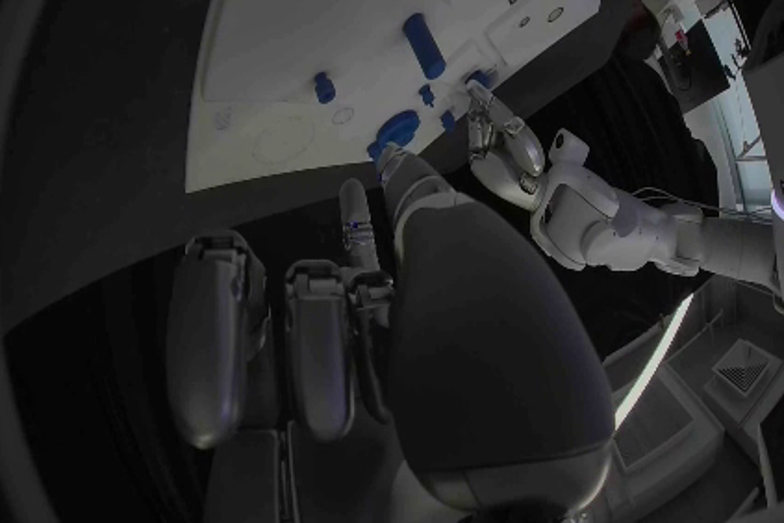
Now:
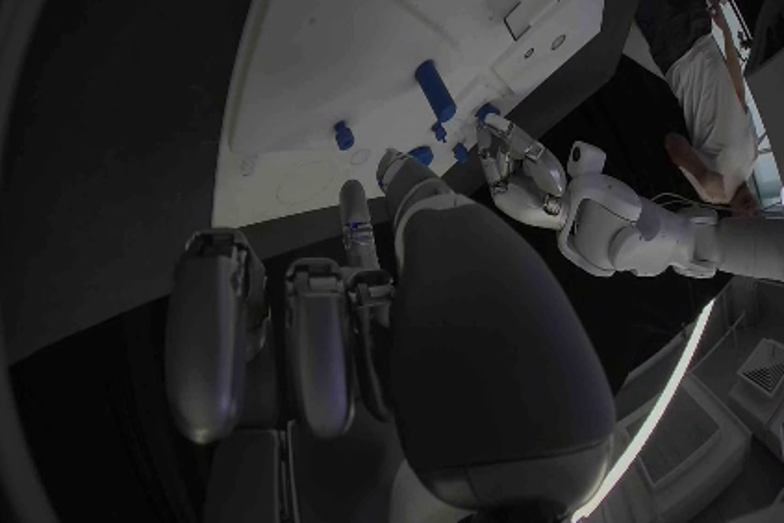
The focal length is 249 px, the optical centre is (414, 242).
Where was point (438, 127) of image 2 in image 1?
[426, 90]
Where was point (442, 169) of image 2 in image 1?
[428, 139]
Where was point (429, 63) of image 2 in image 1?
[418, 17]
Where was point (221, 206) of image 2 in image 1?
[194, 163]
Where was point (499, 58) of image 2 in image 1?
[493, 23]
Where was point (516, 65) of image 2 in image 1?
[510, 34]
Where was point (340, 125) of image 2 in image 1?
[320, 76]
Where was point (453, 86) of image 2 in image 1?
[443, 45]
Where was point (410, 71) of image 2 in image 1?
[398, 23]
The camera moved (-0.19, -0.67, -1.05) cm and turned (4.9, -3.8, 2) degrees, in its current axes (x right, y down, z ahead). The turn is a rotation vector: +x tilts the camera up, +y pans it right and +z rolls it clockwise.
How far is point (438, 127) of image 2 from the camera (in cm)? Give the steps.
In image 1: (426, 90)
Lens distortion: too large to triangulate
Depth ≈ 29.0 cm
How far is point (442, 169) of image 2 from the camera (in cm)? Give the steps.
In image 1: (428, 139)
Lens distortion: too large to triangulate
Depth ≈ 45.7 cm
